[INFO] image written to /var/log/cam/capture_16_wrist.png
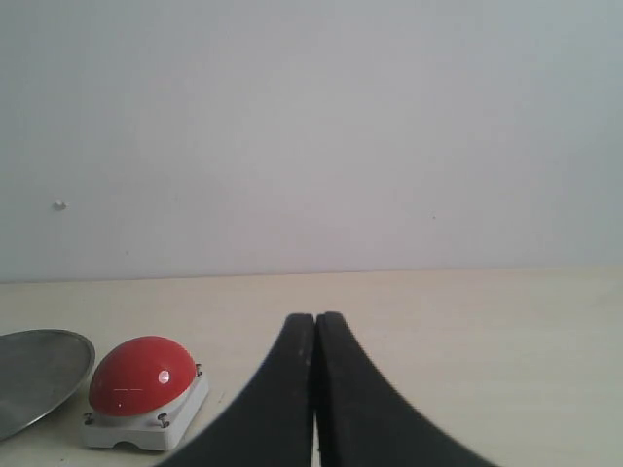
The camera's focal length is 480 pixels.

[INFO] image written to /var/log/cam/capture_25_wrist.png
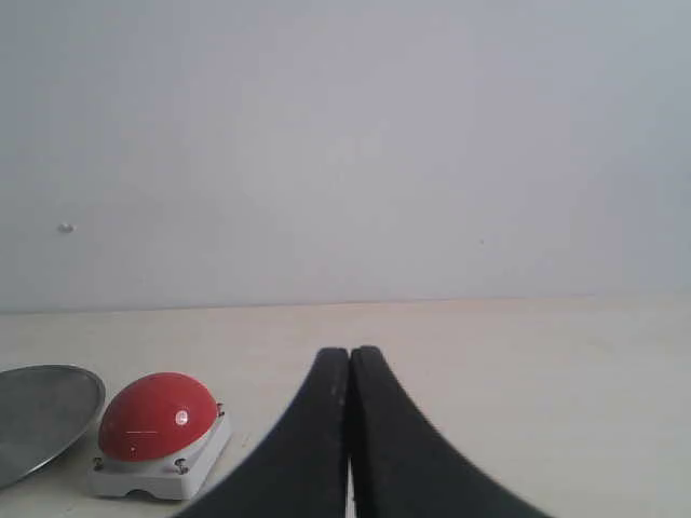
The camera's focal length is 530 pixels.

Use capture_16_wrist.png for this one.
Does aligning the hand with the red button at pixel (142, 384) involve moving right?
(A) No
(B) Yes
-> (A) No
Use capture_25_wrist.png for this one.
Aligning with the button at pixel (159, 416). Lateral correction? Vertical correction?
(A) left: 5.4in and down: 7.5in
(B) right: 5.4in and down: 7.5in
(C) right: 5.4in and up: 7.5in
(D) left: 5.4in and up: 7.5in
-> (A) left: 5.4in and down: 7.5in
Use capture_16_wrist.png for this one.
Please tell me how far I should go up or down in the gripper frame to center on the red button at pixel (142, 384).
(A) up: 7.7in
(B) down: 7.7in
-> (B) down: 7.7in
